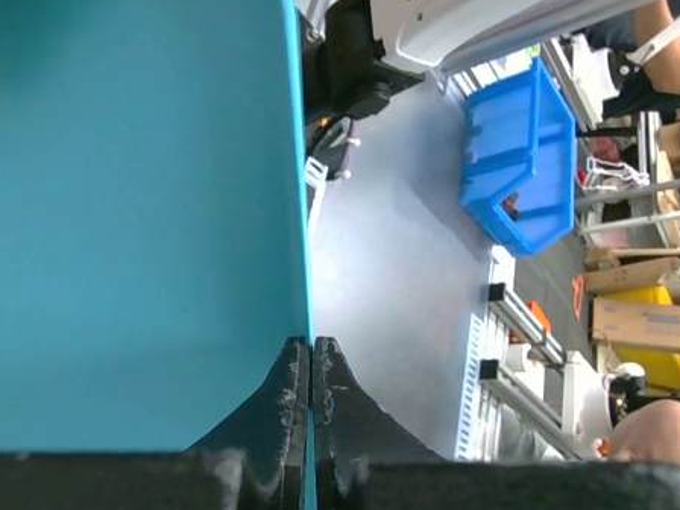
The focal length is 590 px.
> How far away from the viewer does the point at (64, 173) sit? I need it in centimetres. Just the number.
14.9
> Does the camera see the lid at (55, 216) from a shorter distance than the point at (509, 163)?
Yes
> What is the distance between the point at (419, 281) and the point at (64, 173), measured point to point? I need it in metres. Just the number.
0.595
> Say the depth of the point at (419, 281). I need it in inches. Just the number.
28.3
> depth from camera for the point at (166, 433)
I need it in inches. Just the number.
6.2
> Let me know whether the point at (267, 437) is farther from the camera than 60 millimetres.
Yes
